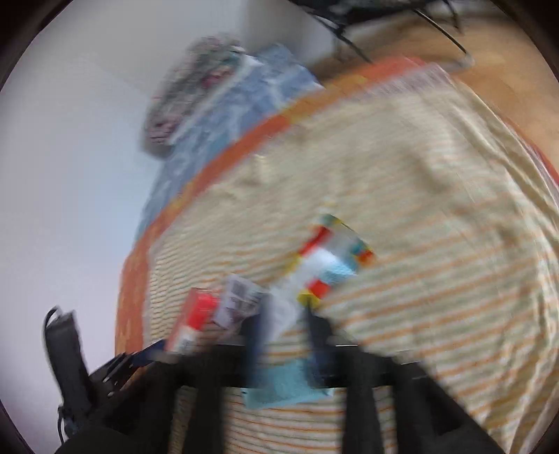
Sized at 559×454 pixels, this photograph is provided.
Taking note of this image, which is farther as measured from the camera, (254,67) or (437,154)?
(254,67)

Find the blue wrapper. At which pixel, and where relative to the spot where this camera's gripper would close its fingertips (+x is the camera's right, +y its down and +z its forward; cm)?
(283,384), offset (0.0, 7.4, 1.2)

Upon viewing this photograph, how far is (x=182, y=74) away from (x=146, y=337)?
1.10 metres

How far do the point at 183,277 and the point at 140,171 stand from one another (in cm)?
109.6

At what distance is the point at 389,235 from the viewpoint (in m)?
0.15

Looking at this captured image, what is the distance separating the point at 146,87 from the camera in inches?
42.49

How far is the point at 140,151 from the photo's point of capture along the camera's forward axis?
1.05 m

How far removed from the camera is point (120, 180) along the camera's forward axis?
89.1 cm

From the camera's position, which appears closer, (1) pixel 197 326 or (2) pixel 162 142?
(1) pixel 197 326

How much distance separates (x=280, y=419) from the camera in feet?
0.44

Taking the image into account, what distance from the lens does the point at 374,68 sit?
0.843 feet

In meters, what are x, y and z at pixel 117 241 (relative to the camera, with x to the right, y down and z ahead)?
(-0.771, -0.007, 0.802)

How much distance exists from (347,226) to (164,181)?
3.000ft

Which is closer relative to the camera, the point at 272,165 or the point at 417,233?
the point at 417,233

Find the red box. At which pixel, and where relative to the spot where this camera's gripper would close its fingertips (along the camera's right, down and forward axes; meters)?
[196, 318], offset (-0.090, 0.043, 0.074)

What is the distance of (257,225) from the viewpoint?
0.776 feet

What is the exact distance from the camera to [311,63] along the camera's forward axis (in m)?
1.12

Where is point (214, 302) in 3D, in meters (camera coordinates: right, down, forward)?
(-0.070, 0.062, 0.211)

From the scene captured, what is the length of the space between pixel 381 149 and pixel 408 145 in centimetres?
2.8
